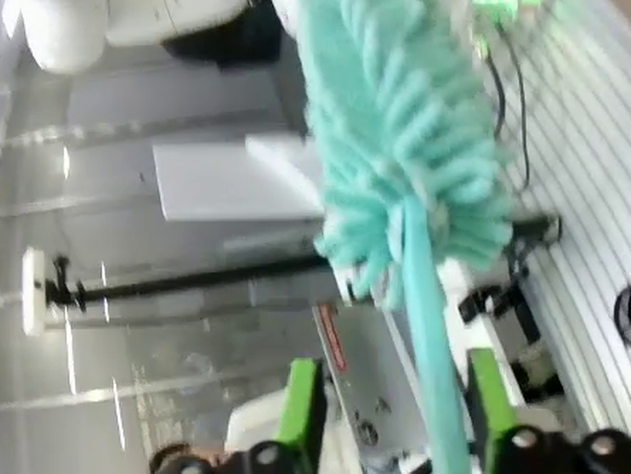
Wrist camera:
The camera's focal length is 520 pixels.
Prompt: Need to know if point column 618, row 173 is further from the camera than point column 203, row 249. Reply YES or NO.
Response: NO.

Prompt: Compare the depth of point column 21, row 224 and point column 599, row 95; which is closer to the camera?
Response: Going with point column 599, row 95.

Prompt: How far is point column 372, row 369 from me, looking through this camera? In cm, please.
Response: About 96.1 cm from the camera.

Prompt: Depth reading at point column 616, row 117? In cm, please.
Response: Roughly 58.1 cm.

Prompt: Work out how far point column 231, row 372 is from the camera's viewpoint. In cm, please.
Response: That's 286.2 cm.

